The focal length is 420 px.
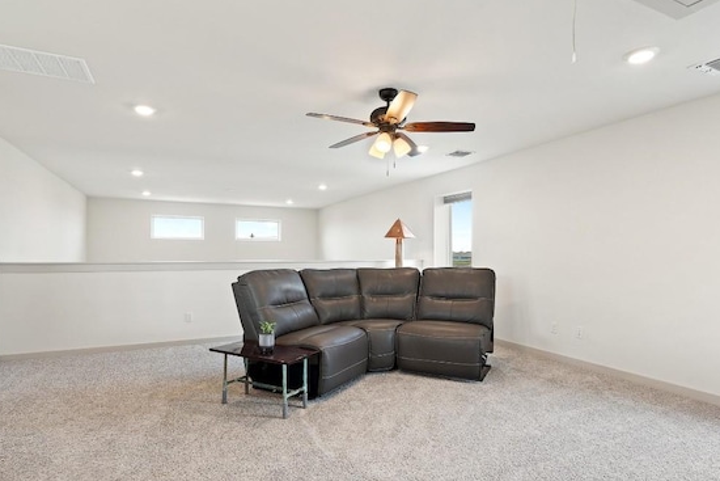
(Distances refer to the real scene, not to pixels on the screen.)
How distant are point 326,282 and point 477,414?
2.05 meters

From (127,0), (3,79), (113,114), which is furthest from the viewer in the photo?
(113,114)

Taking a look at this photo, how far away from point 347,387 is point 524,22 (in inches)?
115

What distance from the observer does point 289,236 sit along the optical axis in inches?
417

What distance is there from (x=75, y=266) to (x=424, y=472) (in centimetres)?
455

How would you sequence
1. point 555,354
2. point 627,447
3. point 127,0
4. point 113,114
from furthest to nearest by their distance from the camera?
point 555,354 → point 113,114 → point 627,447 → point 127,0

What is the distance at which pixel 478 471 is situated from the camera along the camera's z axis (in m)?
2.17

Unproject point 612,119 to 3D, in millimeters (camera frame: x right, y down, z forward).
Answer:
(2341, -1117, 3897)

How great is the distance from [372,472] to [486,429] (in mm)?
930

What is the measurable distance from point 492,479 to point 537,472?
0.26m

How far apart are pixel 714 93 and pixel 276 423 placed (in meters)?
4.11

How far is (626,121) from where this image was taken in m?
3.89

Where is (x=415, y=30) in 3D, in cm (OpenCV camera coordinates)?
(31, -117, 235)

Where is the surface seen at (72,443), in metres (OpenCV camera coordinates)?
(-1.74, 1.23, 2.50)

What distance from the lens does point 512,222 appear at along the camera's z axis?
5.14 meters

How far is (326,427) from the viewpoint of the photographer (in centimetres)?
273

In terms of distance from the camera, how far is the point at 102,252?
8730mm

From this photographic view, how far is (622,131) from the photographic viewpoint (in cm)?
393

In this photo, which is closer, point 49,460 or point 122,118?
point 49,460

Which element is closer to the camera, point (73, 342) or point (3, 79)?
point (3, 79)

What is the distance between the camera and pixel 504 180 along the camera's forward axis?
525 cm

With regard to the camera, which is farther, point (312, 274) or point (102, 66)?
point (312, 274)

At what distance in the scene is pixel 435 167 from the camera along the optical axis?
19.3 ft
